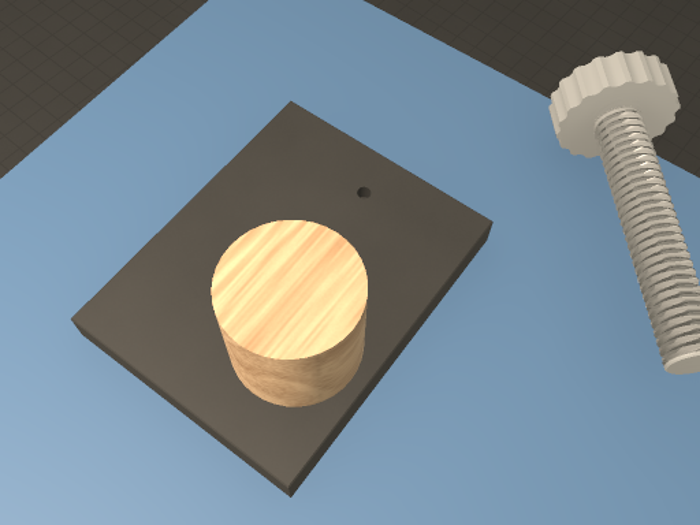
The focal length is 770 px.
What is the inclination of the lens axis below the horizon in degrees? 61 deg
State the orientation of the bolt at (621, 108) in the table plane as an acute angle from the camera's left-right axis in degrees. 85 deg
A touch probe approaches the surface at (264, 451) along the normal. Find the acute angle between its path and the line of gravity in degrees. 0 deg
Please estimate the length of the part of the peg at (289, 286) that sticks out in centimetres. 4 cm
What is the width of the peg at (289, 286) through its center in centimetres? 5 cm
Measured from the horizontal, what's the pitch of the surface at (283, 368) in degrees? 90 deg
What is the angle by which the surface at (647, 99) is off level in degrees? 90 deg
